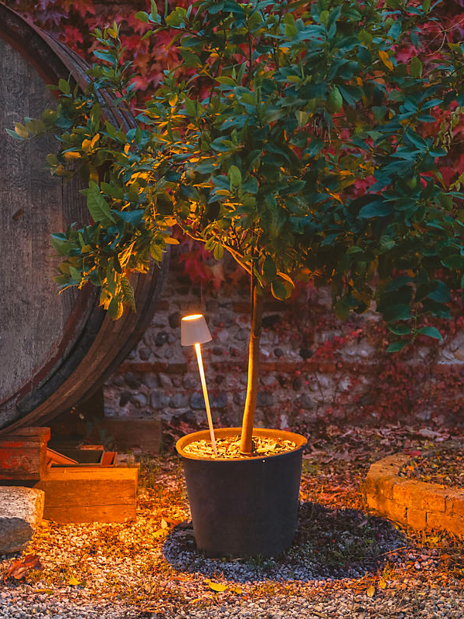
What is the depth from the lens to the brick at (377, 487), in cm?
302.1
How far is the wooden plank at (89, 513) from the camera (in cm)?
292.6
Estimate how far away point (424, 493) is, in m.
2.826
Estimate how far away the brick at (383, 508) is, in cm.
297.0
